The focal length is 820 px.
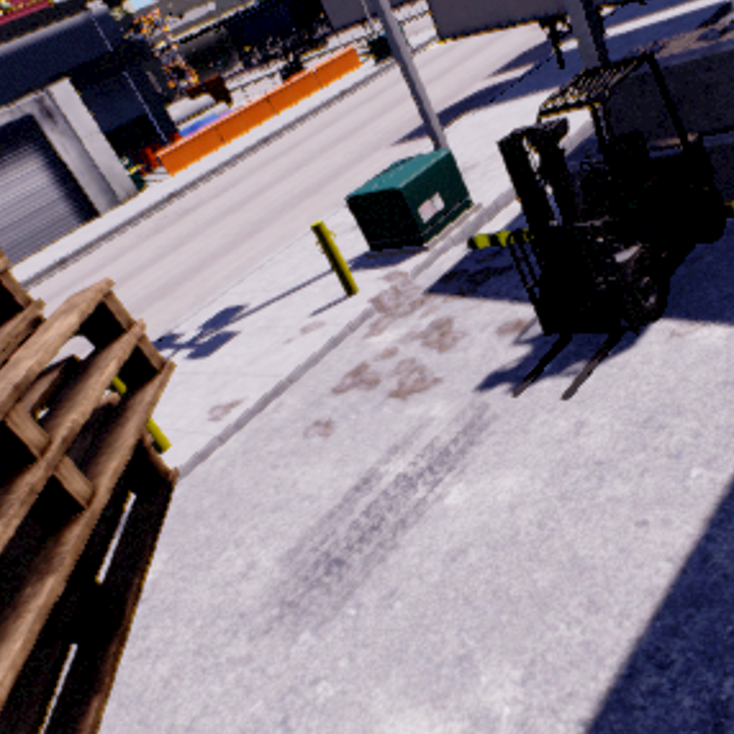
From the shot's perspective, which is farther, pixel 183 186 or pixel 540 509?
pixel 183 186

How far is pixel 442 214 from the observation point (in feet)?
43.4

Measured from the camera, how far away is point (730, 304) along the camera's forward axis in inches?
304

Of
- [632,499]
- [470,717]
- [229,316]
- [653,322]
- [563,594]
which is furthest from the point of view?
[229,316]

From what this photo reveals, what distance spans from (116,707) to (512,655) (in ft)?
11.5

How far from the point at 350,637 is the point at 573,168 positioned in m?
7.26

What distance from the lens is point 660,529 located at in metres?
5.56

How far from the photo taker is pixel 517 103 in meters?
19.5

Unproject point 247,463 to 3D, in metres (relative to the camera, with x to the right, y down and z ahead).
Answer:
(-1.32, 1.13, 9.74)

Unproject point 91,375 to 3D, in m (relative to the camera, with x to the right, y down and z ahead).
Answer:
(-0.90, 0.04, 2.94)

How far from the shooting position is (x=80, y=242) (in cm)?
3188

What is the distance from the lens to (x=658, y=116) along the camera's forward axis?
9.64m

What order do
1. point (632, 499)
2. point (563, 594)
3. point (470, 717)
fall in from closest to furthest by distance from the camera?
point (470, 717)
point (563, 594)
point (632, 499)

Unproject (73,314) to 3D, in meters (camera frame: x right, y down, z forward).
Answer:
(-0.95, -0.16, 2.94)

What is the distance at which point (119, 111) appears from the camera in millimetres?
45008

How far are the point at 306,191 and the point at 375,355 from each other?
13236 millimetres

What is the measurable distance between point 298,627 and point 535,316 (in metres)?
4.69

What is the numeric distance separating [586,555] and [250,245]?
51.9 feet

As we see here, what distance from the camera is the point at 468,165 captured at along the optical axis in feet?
54.1

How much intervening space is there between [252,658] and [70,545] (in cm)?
463

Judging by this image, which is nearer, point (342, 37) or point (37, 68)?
point (37, 68)

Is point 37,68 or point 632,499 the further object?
point 37,68

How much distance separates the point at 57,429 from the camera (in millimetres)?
2586
